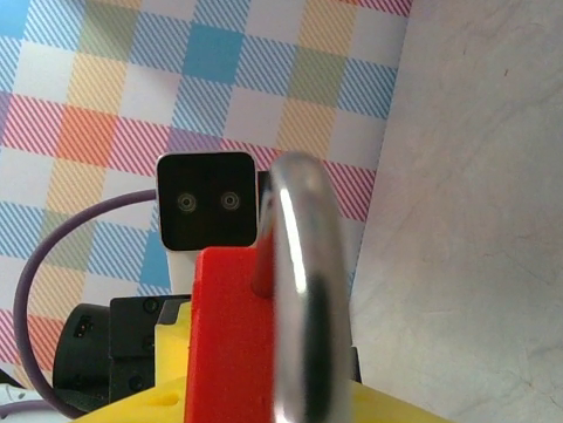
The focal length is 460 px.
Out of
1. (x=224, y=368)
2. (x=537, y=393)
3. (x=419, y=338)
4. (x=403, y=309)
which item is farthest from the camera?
(x=403, y=309)

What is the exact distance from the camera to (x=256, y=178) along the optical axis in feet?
0.646

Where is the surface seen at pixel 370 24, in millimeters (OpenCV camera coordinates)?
(147, -312, 786)

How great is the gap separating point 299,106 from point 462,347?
0.491 metres

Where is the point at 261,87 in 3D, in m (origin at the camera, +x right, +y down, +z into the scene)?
(-0.034, -0.205, 0.765)

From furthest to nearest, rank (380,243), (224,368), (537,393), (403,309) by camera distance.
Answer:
(380,243)
(403,309)
(537,393)
(224,368)

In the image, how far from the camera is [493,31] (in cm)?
46.4

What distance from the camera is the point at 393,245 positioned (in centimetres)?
59.7

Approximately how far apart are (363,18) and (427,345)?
560 millimetres

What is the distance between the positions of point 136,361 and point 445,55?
1.723 feet

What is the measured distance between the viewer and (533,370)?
31.1 centimetres

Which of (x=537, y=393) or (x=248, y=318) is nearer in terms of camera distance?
(x=248, y=318)

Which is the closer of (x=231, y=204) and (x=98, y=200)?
(x=231, y=204)

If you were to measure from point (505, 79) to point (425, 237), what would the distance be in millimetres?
176

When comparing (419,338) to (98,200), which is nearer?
(419,338)

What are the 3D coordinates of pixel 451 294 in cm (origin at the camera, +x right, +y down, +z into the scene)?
(15.6, 7.7, 43.4)

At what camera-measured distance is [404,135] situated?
25.41 inches

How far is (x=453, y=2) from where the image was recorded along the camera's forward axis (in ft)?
1.885

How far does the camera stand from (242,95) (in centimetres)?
76.2

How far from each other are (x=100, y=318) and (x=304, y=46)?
2.075 ft

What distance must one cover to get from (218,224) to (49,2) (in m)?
0.725

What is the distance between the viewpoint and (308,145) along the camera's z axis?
77.4 centimetres

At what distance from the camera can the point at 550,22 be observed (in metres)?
0.377
